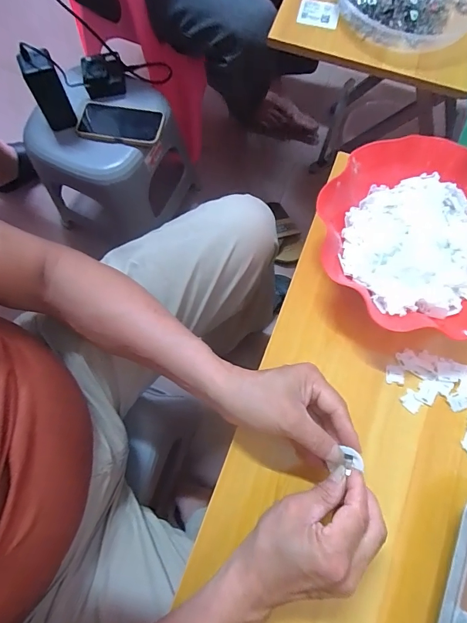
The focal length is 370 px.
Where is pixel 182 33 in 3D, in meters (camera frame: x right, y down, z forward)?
(-0.091, -0.500, 0.659)

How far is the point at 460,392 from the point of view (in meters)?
0.40

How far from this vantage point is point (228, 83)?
0.76 meters

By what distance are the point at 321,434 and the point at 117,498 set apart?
0.31m

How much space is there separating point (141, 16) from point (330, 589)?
88.7 centimetres

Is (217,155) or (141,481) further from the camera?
(217,155)

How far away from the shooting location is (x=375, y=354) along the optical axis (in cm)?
41.8

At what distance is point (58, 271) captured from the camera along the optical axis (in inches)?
14.68

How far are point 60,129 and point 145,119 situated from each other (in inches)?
6.58

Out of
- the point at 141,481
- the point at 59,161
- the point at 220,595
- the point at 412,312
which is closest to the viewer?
the point at 220,595

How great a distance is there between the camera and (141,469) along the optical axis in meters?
0.59

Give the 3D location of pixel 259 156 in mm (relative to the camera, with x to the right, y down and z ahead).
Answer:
(82, -487, 1153)

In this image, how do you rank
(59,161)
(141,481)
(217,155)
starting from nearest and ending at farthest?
(141,481)
(59,161)
(217,155)

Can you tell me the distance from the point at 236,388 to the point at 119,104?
0.68m

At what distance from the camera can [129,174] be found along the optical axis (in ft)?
2.46

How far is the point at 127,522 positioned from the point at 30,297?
30.2 centimetres

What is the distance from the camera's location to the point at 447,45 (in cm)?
52.9

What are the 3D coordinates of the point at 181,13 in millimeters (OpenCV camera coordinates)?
(-89, -510, 627)

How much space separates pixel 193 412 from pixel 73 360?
35.1 centimetres

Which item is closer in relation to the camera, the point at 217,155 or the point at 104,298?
the point at 104,298

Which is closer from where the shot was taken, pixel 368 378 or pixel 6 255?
pixel 6 255

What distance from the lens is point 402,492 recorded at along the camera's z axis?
0.38 m

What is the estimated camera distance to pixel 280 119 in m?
1.05
